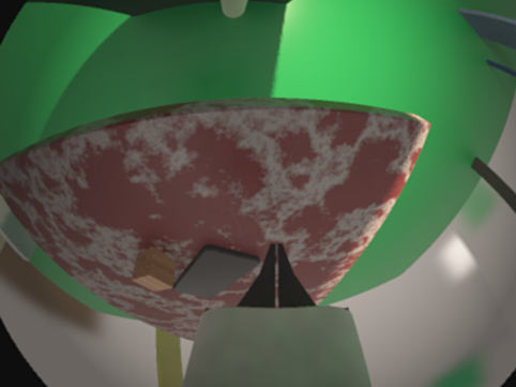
**Which direction along the image's vertical axis must the gripper shift to point at the surface at <327, 259>?**
It's down.

**How far should the end effector advance along its axis to be level with the phone seen at <214, 270>?**
2.3 centimetres along the approach axis.

**Can you see if the block seen at <154, 269> is left of the fingertips? (Y/N)**
Y.

**which direction should the robot hand go, and how much, to face the phone seen at <214, 270> straight on**
The move is 7.9 centimetres left and 6.8 centimetres down.

**My fingers vs the surface at <216, 214>: how far apart, left to right?**
5.5 centimetres left or so.

**can u tell if the surface at <327, 259> is left or right of gripper**
Right, judging by the image.

**The gripper must shift which way to line up with the surface at <259, 100>, left or right?**
Confirmed: left.

